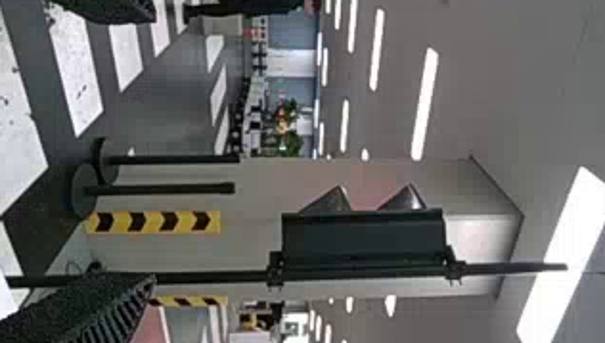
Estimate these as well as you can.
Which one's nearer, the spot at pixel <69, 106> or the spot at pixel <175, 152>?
the spot at pixel <69, 106>
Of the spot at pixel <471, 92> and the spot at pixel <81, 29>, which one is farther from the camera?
the spot at pixel <471, 92>
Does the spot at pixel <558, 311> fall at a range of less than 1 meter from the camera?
no
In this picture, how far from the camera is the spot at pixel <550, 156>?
roughly 2.3 meters
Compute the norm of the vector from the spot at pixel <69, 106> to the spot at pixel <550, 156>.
roughly 2.7 meters
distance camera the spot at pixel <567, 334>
roughly 2.2 meters
